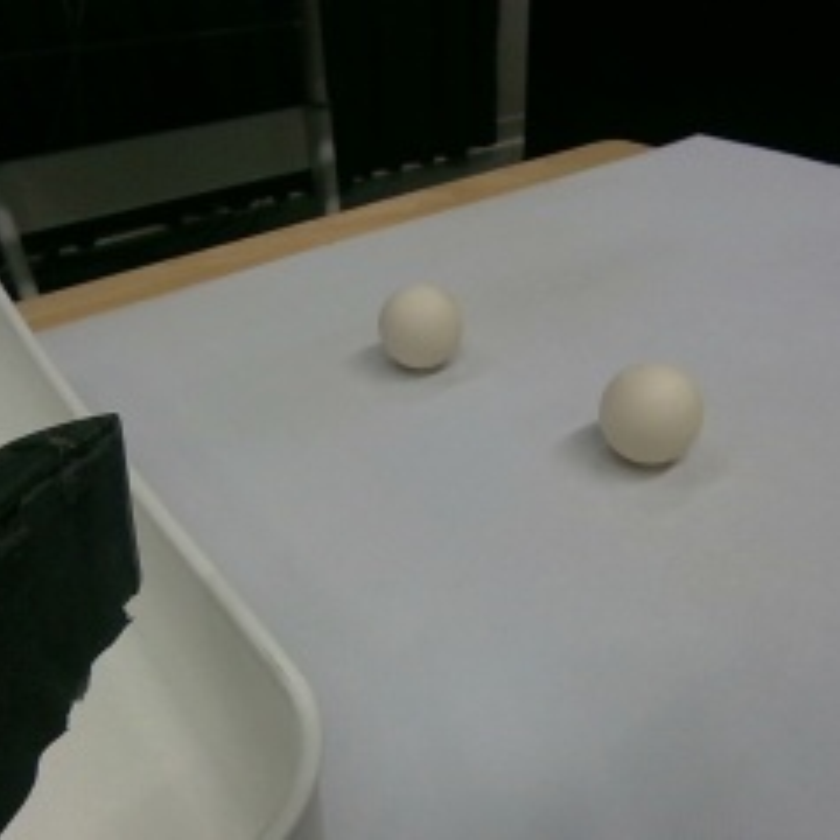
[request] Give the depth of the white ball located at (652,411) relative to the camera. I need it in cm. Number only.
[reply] 27.9
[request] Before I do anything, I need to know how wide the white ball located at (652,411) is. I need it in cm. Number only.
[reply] 3.7
